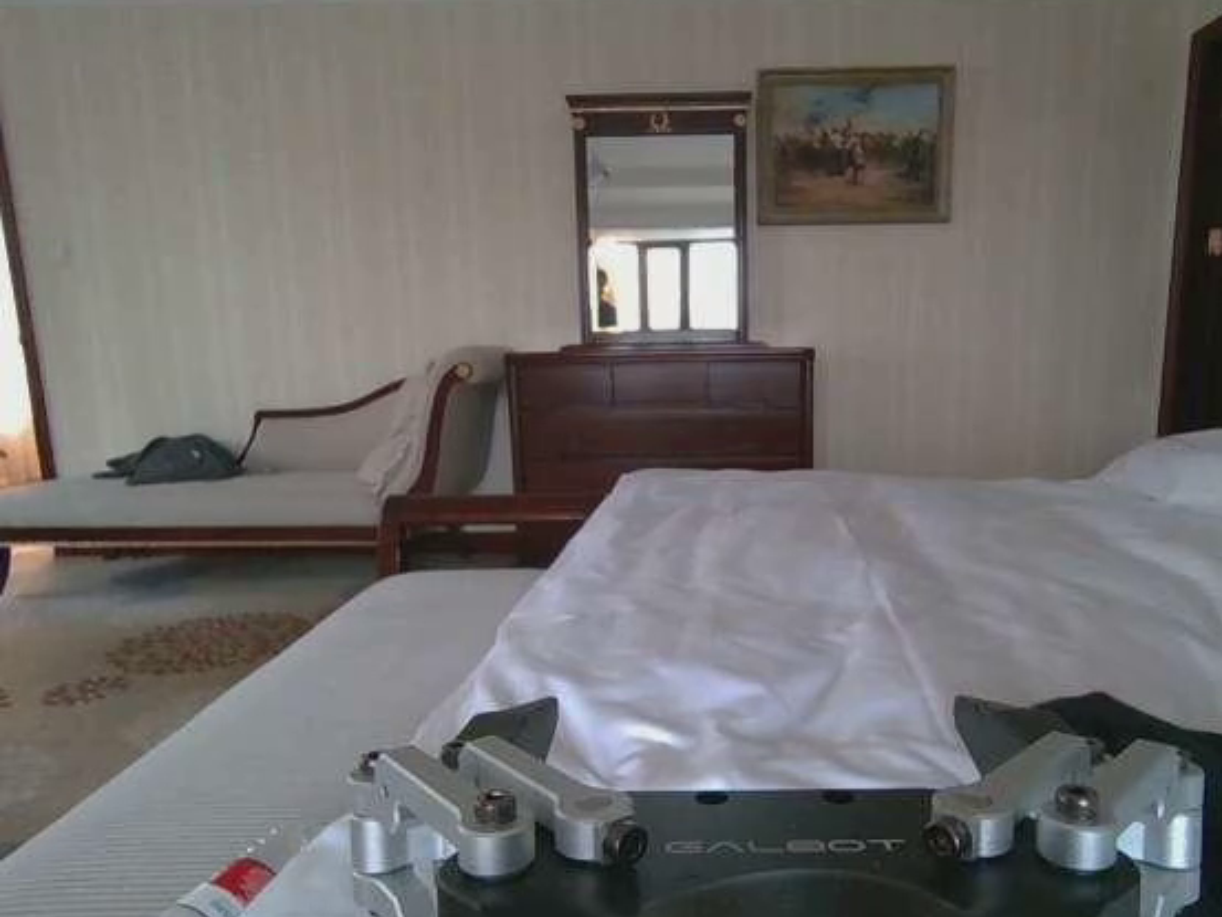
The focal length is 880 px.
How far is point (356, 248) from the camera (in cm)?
360.8
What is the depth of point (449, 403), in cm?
303.3
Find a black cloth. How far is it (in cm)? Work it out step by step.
Pixel: (188, 458)
Edge pixels: (106, 464), (234, 454)
Span in pixels = √((234 - 106)² + (464 - 454)²) = 128 px
Real span ≈ 54.1 cm
Depth = focal length · real span / span in pixels = 880 · 54.1 / 128 = 371.9 cm
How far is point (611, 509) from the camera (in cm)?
151.1
